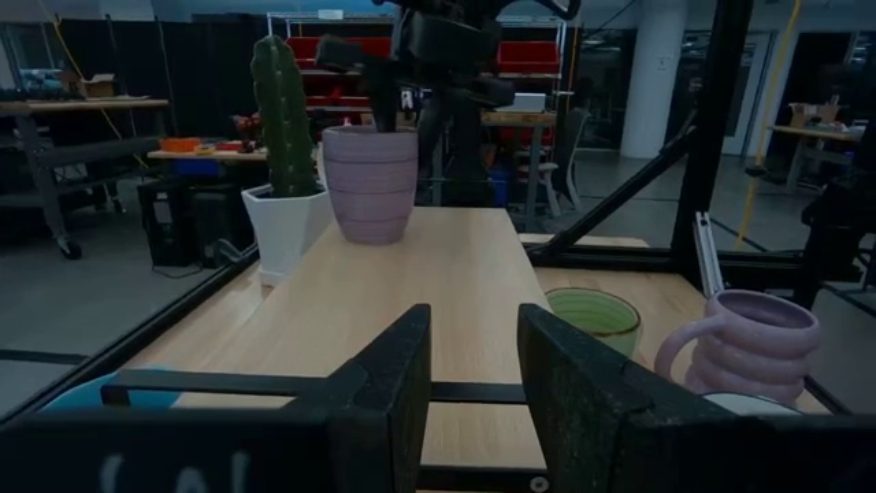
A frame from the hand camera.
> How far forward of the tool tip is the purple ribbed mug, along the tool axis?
Roughly 0.296 meters.
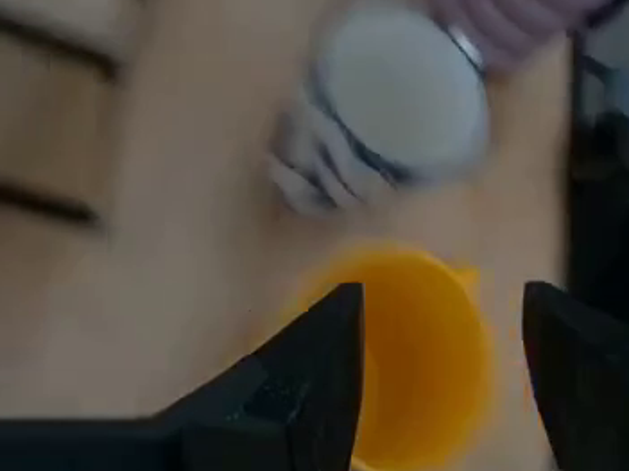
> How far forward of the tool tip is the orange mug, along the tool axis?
Roughly 0.132 meters.
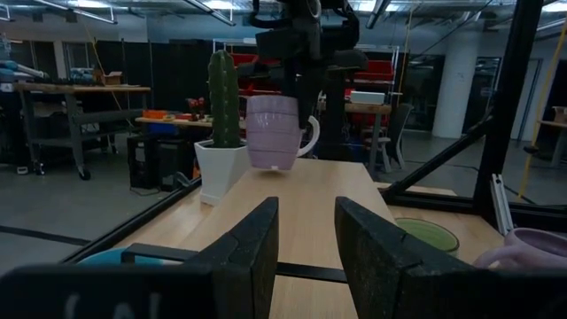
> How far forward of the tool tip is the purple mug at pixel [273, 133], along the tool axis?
Roughly 0.298 meters.
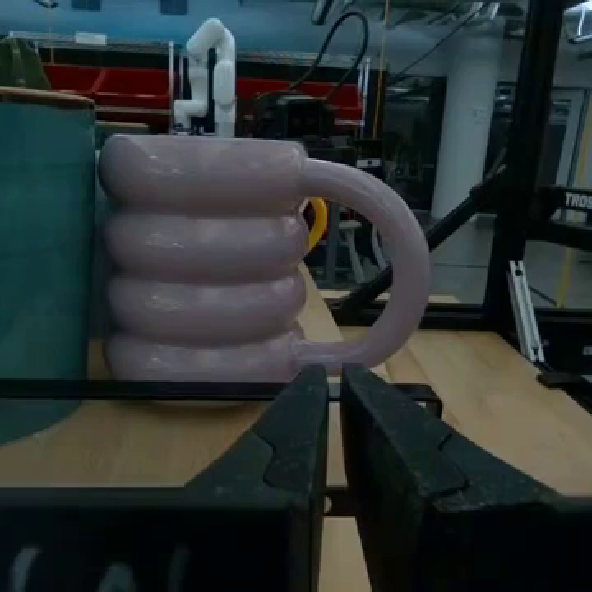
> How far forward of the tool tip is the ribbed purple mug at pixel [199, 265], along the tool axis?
Roughly 0.087 meters.
